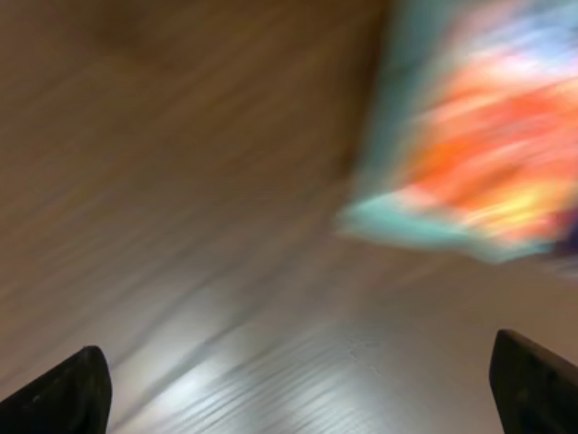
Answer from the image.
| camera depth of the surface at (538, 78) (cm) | 15.8 |
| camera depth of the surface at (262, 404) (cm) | 21.9 |
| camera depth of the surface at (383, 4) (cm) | 18.7 |
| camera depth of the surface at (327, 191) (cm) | 20.1 |
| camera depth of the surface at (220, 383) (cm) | 21.4 |
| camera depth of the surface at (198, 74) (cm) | 18.3 |
